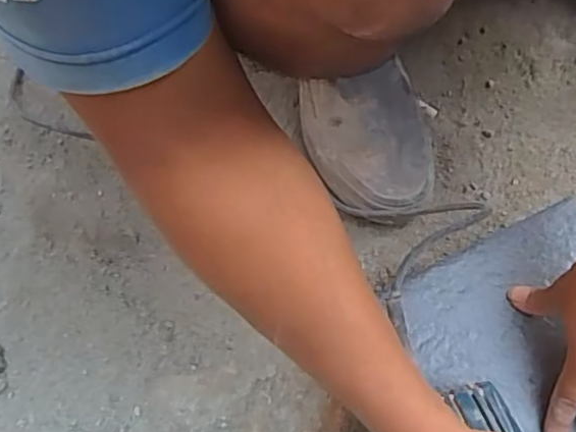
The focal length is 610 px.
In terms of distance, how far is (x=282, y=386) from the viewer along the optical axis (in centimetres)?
54.4

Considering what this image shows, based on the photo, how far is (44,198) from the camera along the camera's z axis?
61.3 centimetres

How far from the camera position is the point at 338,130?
0.572 meters

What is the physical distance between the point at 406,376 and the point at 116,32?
0.225m

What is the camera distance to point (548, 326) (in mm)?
466

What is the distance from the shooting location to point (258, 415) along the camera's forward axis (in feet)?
1.765

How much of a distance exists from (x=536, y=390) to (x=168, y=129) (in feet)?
1.123

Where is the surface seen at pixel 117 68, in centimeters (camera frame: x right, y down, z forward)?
(-6.8, -5.8, 25.3)

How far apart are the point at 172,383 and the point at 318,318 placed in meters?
0.271

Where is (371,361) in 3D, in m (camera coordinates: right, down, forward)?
(0.045, 0.079, 0.322)

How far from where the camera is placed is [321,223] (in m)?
0.318

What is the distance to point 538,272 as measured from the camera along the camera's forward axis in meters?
0.478

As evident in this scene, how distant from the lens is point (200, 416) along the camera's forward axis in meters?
0.527

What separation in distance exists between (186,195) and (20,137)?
0.409 metres

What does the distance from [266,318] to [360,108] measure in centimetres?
29.6

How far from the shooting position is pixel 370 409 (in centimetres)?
32.6

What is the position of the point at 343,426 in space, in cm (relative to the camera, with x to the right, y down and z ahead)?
(5.0, 19.1, 53.1)
